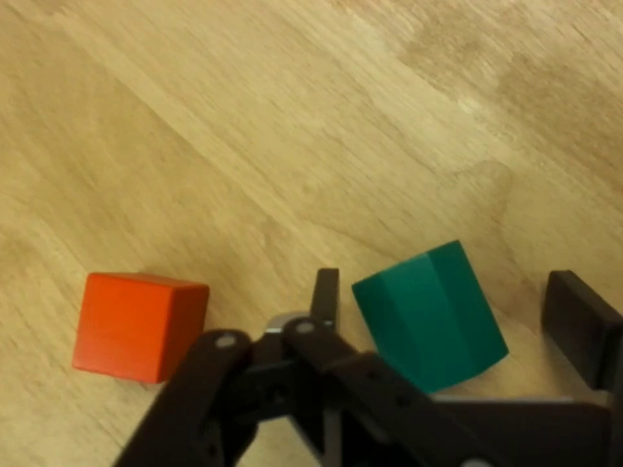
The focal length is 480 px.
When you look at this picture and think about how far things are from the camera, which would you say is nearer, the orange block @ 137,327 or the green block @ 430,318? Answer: the green block
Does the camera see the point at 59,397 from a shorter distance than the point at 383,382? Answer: no
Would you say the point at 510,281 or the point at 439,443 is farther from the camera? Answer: the point at 510,281
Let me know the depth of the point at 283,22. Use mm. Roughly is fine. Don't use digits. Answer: one hundred ninety-three millimetres
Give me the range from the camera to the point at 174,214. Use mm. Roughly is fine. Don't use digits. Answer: one hundred ninety-seven millimetres
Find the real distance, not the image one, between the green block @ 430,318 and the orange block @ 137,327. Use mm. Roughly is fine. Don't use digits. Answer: ninety-eight millimetres
